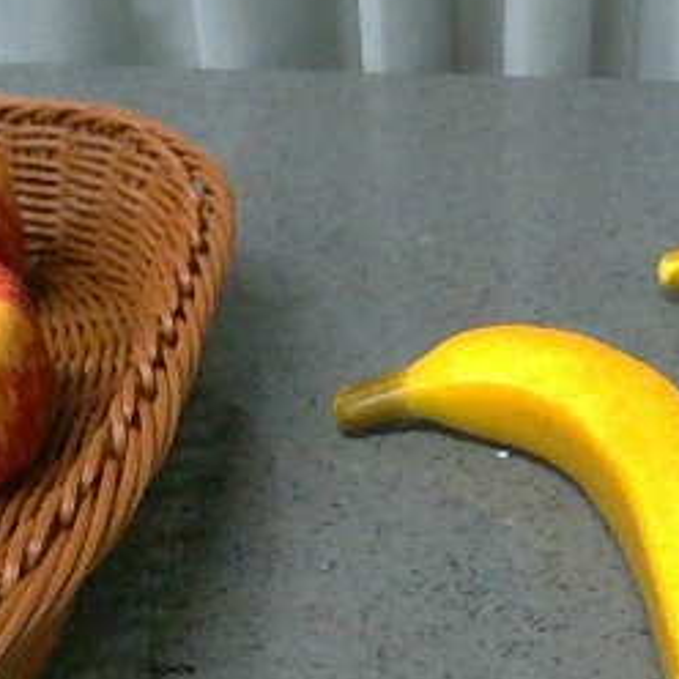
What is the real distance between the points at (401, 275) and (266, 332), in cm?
6.5
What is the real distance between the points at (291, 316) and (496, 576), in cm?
16.0
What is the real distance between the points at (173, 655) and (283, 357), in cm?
14.0
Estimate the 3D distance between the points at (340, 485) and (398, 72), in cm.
36.3
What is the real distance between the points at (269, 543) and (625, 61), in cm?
47.3
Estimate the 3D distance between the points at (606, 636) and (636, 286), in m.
0.183
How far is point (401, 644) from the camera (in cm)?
28.5
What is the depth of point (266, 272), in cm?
44.6
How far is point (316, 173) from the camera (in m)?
0.528
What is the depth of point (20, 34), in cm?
66.3
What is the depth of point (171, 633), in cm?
28.8
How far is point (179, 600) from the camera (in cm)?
31.1
